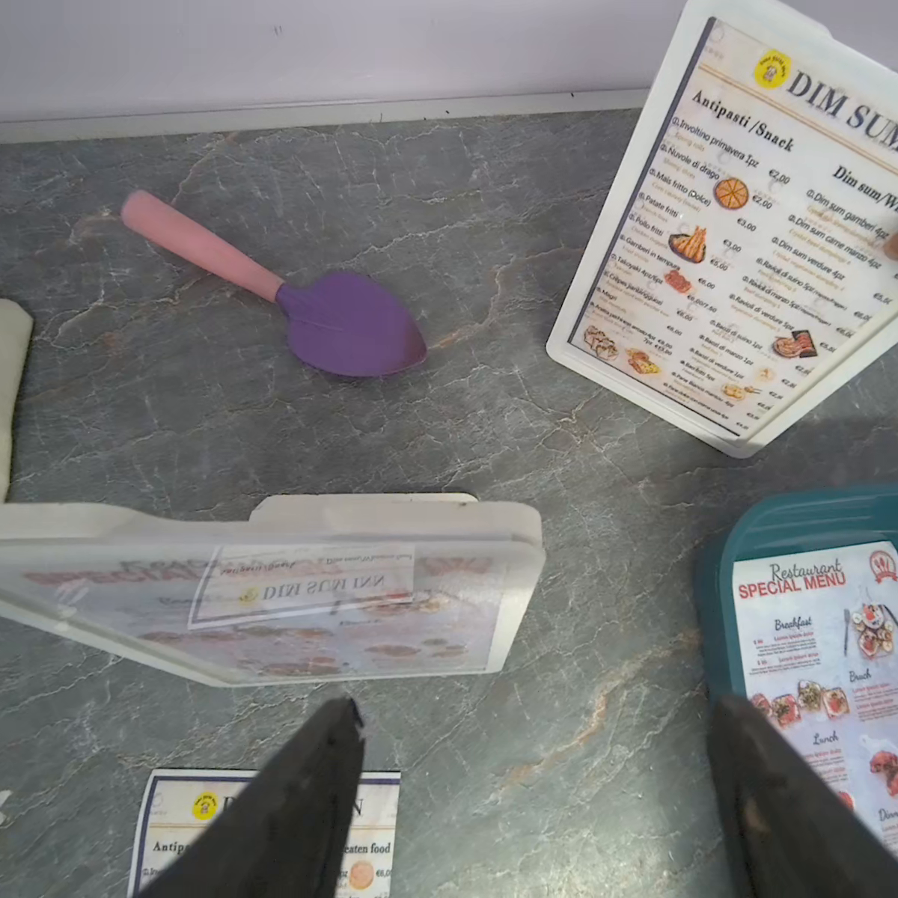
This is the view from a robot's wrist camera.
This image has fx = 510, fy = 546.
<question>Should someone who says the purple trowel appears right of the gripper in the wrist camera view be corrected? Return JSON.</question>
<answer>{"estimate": "yes"}</answer>
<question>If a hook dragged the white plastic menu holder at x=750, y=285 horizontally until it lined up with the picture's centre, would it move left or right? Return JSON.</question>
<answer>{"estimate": "left"}</answer>
